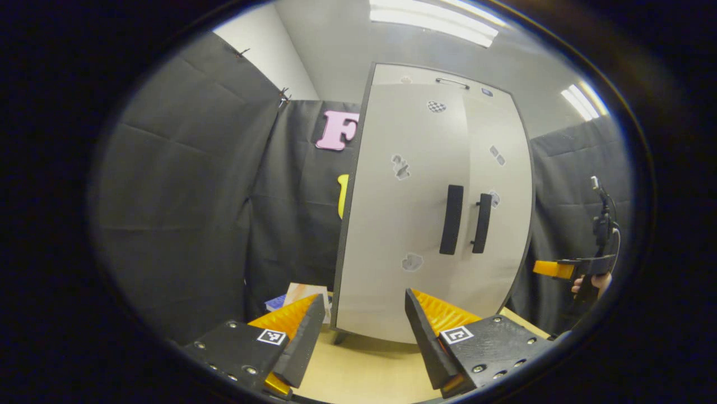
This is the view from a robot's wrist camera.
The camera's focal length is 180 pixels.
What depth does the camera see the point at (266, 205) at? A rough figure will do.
40 in
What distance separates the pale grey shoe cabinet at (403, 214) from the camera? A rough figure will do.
15 in
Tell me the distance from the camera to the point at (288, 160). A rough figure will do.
43 in
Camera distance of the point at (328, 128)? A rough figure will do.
46 in
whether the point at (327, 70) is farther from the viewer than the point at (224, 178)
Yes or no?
yes
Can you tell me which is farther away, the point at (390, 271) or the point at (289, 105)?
the point at (289, 105)
